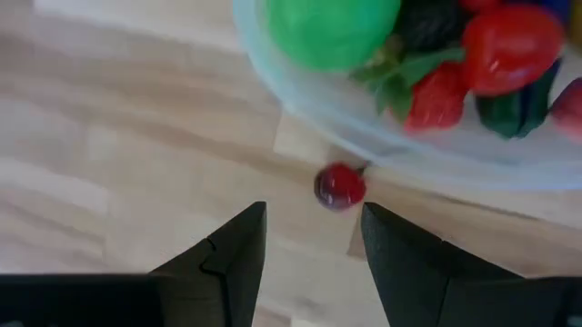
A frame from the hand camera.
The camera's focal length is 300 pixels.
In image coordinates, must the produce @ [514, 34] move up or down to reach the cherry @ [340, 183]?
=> down
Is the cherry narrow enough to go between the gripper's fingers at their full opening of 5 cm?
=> yes
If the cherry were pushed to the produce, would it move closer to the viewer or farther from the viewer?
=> closer
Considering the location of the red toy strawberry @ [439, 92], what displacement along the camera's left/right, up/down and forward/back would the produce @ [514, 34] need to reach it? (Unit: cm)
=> 1.3 cm to the left, then 1.2 cm down, then 1.6 cm forward
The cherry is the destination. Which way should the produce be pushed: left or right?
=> left
